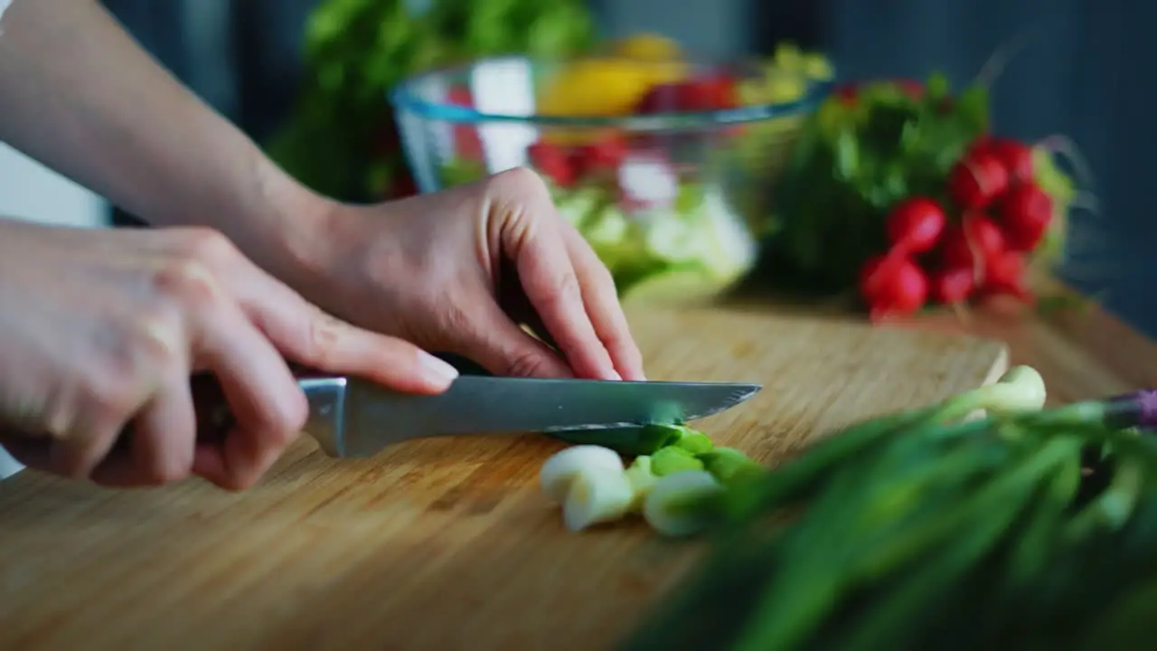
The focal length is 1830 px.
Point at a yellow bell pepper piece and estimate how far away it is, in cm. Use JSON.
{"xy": [606, 86], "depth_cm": 108.2}
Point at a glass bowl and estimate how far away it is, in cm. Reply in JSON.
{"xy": [624, 153], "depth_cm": 96.3}
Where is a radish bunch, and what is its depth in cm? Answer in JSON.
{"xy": [962, 234], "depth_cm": 97.3}
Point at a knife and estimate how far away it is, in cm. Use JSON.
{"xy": [482, 407], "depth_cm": 73.9}
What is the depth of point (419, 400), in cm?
73.3
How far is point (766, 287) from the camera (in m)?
1.05
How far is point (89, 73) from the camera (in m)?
0.79
